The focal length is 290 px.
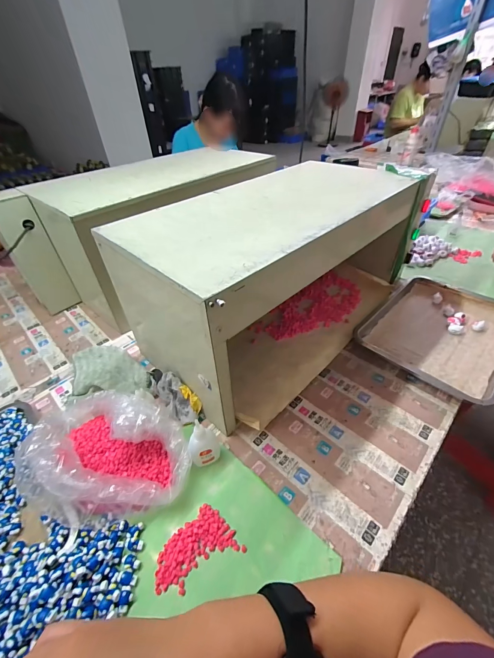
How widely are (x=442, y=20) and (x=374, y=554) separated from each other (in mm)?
2057

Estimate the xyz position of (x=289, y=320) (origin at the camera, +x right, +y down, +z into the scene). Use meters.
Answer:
(0.101, -0.021, 0.675)

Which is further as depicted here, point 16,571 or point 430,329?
point 430,329

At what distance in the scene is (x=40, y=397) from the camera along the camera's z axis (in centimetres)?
59.4

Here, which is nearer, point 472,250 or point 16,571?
point 16,571

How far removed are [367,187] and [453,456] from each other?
104.6 centimetres

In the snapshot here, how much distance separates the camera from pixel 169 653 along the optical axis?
0.18m

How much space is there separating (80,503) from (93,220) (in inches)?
18.17

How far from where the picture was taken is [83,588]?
32.5 centimetres

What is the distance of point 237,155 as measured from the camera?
2.806 ft

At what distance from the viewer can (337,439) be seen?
0.47 metres

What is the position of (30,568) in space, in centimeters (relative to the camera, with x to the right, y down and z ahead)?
(-25.6, 28.3, 33.9)

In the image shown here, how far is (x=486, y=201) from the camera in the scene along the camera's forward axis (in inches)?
47.07

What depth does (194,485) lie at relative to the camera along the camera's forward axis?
42.3cm

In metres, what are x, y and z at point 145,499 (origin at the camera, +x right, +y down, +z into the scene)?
(-0.136, 0.229, 0.385)

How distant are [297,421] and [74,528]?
0.35 m

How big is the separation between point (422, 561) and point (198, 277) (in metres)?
1.12

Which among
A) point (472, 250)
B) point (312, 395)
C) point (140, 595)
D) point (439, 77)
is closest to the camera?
point (140, 595)

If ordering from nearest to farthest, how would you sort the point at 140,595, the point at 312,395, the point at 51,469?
the point at 140,595 → the point at 51,469 → the point at 312,395

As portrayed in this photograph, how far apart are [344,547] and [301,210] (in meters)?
0.50

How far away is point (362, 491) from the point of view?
0.40m

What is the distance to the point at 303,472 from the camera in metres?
0.43

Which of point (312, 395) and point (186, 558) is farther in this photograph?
point (312, 395)
